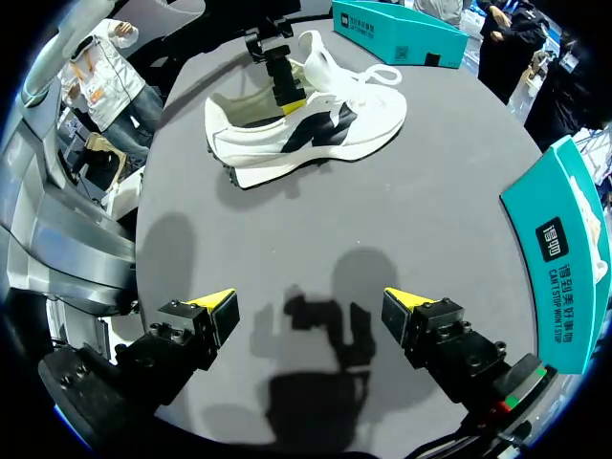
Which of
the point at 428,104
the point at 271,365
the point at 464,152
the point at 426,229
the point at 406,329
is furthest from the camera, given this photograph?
the point at 428,104

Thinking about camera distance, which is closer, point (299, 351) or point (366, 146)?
point (299, 351)

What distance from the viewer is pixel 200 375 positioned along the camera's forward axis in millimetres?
177

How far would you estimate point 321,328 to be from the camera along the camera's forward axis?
19.5cm

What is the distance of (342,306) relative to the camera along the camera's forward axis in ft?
0.664

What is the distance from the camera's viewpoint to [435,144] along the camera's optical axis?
0.269 meters

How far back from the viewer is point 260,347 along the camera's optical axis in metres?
0.192

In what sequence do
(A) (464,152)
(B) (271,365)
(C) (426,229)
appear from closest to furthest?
(B) (271,365) < (C) (426,229) < (A) (464,152)

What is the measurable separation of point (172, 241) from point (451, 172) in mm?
434

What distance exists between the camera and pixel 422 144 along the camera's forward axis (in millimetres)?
270

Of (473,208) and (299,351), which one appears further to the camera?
(473,208)

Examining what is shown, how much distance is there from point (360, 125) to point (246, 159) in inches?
5.93

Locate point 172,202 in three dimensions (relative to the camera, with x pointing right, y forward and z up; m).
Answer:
(-0.228, 0.278, 0.030)

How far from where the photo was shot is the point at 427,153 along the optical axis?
0.263 m

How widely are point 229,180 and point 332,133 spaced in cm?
16.1

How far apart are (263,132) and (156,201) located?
0.805 ft

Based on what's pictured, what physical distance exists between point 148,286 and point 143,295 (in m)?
0.020

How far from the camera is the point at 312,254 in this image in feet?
0.746

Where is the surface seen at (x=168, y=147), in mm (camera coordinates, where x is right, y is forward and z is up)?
(-302, 335, 154)

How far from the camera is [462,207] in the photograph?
0.744 feet

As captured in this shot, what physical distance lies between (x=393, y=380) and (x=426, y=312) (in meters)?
0.172

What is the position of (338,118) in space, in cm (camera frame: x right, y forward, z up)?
(3.3, 22.0, 12.2)

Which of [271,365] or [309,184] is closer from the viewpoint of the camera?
[271,365]
